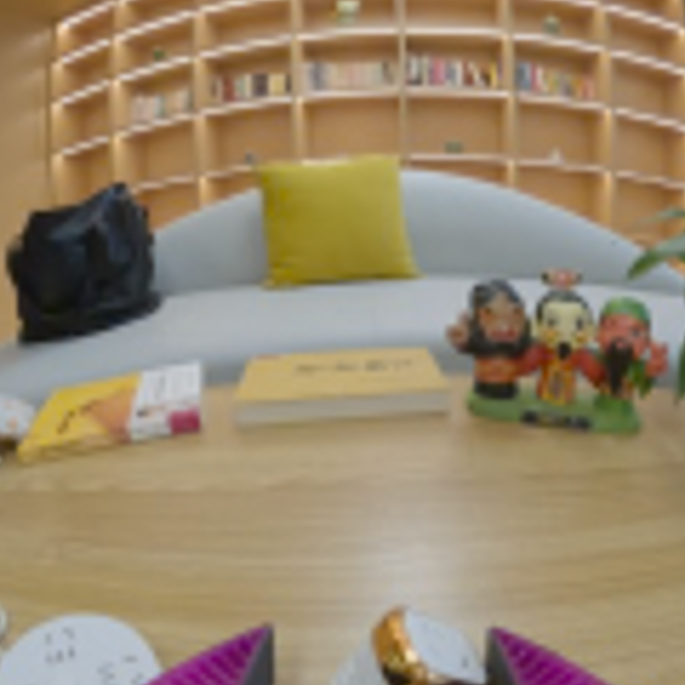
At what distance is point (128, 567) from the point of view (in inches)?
11.13

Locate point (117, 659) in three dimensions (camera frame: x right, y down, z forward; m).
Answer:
(-0.111, 0.140, 0.181)

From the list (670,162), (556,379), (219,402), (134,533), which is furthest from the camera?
(670,162)

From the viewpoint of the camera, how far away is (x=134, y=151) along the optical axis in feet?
8.71

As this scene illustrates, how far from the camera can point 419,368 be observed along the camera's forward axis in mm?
509

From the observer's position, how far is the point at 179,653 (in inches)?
8.52

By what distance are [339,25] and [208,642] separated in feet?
9.46

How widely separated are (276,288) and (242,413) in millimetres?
867

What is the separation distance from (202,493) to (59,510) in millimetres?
129

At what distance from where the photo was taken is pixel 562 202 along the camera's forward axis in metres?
2.68

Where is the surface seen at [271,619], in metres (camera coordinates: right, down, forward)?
(-0.042, 0.148, 0.241)

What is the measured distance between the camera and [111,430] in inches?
17.37

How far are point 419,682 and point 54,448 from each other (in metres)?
0.44

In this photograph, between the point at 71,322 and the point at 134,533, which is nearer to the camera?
the point at 134,533

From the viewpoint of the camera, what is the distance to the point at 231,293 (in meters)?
1.27

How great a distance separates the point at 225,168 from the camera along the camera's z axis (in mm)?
2697

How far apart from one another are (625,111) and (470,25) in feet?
3.23

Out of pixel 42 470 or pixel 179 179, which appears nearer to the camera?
pixel 42 470

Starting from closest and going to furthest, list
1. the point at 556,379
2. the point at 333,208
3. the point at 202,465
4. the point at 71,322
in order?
the point at 202,465 → the point at 556,379 → the point at 71,322 → the point at 333,208

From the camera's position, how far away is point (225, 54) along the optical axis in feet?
7.71

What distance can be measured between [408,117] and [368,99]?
233 mm

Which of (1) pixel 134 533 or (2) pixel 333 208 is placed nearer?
(1) pixel 134 533

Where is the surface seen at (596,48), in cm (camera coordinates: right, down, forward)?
(132.7, -175.3, 214.9)
